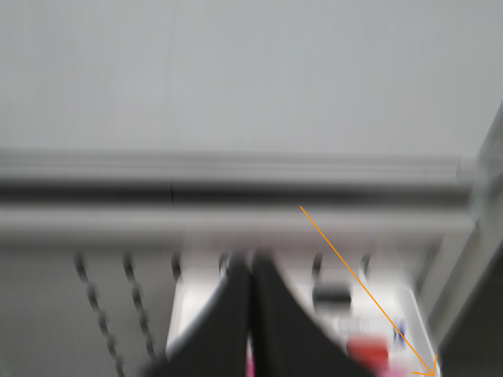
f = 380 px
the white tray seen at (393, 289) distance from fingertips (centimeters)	26.5
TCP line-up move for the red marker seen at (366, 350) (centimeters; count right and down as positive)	9.0, 16.4
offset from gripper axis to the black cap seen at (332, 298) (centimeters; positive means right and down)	7.1, 14.5
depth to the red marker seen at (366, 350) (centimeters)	30.8
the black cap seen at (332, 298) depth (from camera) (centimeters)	33.9
